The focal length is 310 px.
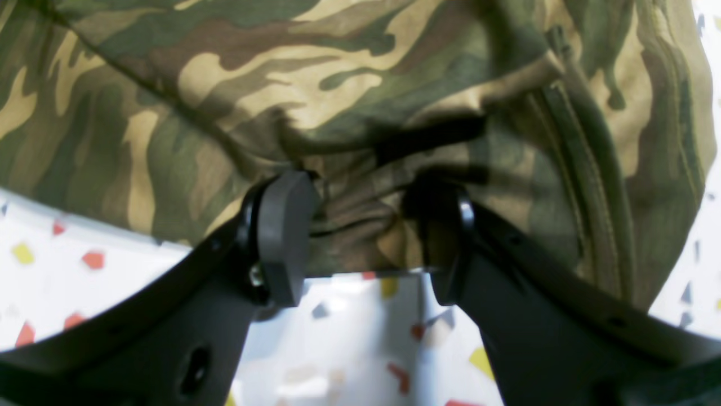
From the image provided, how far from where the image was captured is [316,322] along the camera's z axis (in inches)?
5.02

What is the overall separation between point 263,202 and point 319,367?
0.082 meters

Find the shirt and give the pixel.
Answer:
[282,84]

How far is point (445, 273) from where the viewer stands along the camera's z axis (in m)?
0.089

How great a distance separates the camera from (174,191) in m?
0.106

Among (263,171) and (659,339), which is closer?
(659,339)

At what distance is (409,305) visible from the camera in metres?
0.128

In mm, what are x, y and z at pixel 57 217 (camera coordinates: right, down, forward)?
(-114, 5, 114)

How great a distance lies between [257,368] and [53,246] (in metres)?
0.089

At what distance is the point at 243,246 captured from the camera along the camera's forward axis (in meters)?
0.081

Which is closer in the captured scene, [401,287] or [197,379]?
[197,379]

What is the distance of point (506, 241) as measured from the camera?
7.3 centimetres

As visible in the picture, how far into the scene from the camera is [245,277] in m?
0.083

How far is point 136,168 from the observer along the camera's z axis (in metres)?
0.107

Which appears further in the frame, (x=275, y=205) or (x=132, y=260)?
(x=132, y=260)

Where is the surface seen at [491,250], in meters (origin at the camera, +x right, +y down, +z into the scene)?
(0.031, 0.011, 0.074)

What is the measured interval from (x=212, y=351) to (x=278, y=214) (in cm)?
3.5

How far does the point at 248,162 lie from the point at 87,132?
0.195 ft
